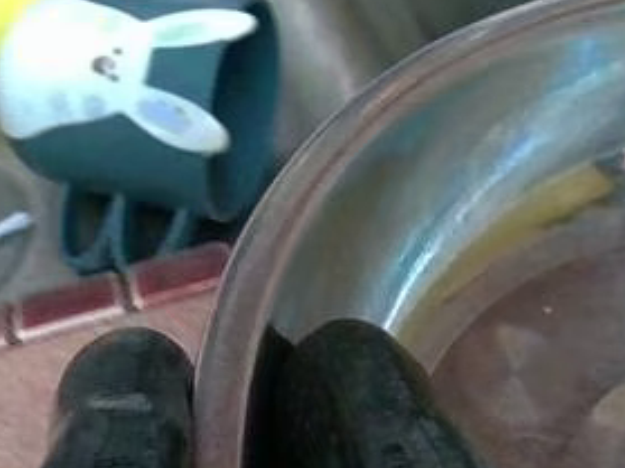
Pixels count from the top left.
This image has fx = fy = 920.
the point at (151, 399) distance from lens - 8.1 centimeters.
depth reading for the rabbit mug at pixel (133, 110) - 30.8 centimeters.
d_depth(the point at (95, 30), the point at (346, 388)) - 23.4 centimeters.
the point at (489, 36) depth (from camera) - 13.3 centimeters.
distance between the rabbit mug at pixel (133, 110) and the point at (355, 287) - 20.0 centimeters.
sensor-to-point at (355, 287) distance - 12.6 centimeters.
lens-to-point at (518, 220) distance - 14.7 centimeters.
